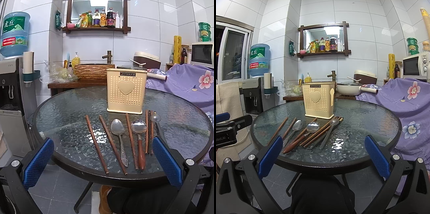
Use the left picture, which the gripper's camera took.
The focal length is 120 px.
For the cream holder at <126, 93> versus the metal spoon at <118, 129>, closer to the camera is the metal spoon.
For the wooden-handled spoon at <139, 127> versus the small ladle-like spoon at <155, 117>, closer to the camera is the wooden-handled spoon.
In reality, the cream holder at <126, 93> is 131mm wide.
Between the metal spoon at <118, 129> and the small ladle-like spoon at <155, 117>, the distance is 140mm.
